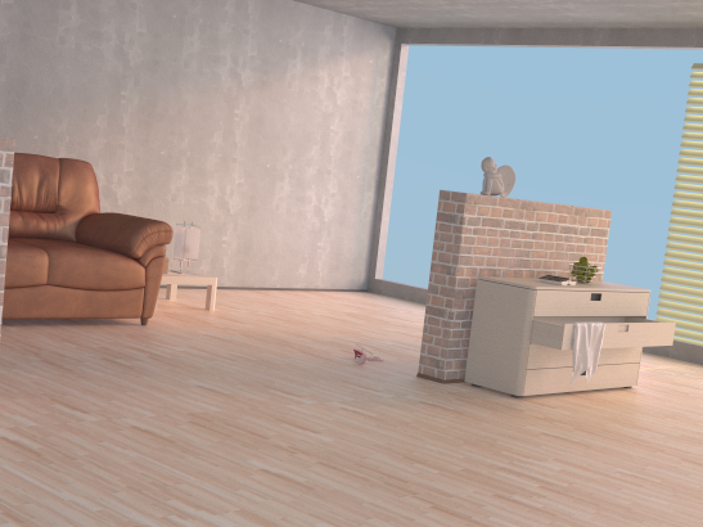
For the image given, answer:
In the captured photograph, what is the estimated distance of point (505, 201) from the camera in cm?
643

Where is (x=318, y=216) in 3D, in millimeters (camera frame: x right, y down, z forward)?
(-291, -417, 10363)

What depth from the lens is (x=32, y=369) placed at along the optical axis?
5489 millimetres

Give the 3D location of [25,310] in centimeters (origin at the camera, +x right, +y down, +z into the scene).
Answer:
(-183, 27, 666)

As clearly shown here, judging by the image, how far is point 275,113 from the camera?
32.5 feet

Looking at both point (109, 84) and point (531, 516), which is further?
point (109, 84)

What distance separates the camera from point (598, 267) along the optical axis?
21.9 ft

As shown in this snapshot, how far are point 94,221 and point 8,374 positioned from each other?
2.31 meters

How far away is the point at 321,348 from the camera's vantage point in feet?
23.1

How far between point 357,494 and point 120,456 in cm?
86

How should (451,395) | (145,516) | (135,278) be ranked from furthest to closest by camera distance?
(135,278) → (451,395) → (145,516)

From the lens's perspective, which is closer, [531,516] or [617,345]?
[531,516]

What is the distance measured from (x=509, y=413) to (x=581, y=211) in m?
1.81

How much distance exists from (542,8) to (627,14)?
638 mm

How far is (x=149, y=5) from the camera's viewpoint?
29.4 ft

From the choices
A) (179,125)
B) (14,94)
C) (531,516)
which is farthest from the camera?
(179,125)

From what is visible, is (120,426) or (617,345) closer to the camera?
(120,426)

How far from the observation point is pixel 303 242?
10.3 m

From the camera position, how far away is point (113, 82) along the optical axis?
29.0ft

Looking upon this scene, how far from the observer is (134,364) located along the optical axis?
589 cm

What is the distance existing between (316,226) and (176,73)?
1950 millimetres

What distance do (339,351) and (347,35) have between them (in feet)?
13.7

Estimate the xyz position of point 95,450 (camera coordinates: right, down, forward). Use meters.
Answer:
(-0.91, 0.67, 4.14)
